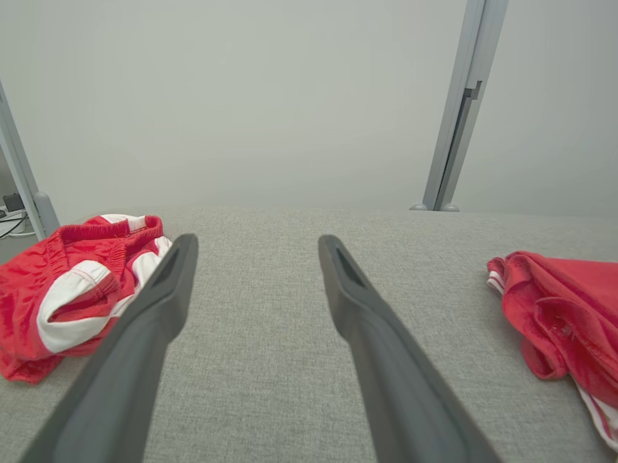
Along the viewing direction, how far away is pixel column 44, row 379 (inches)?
7.7 in
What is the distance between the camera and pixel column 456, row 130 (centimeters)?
68.9 cm
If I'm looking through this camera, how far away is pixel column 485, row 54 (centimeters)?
60.3 cm
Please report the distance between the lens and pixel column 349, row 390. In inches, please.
8.1 in
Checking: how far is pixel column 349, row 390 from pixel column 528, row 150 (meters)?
0.700 m
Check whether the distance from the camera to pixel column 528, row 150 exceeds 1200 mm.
Nope
